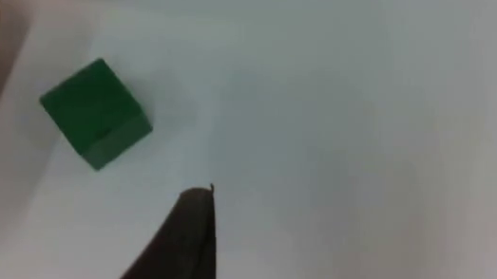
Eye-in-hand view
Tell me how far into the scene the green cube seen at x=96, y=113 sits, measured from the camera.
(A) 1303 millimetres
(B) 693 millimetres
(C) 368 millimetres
(C)
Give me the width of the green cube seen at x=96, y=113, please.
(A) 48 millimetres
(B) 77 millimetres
(A)
